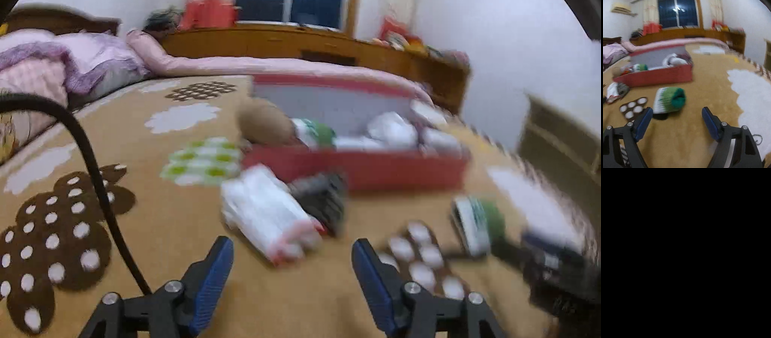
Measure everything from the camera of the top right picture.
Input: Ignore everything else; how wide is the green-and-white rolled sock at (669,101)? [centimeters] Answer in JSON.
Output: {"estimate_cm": 5.8}
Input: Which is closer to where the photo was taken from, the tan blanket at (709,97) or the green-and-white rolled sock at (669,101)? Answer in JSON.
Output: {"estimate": "green-and-white rolled sock"}
